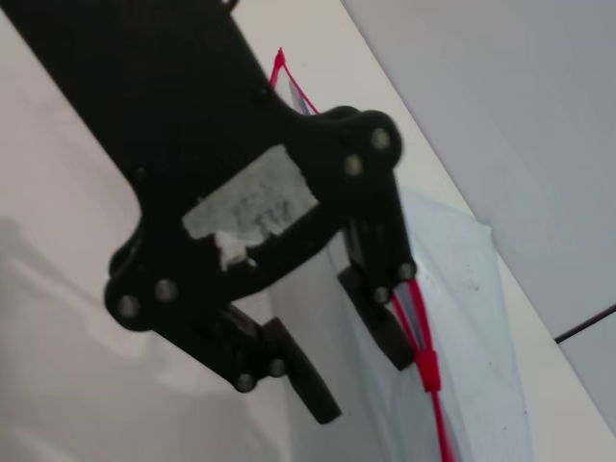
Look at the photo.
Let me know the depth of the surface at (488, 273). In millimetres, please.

404 millimetres

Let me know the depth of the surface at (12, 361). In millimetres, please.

236 millimetres

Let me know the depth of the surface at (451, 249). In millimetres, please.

401 millimetres

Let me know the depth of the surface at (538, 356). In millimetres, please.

382 millimetres

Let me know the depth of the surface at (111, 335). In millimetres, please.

261 millimetres

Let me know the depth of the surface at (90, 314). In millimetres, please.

262 millimetres

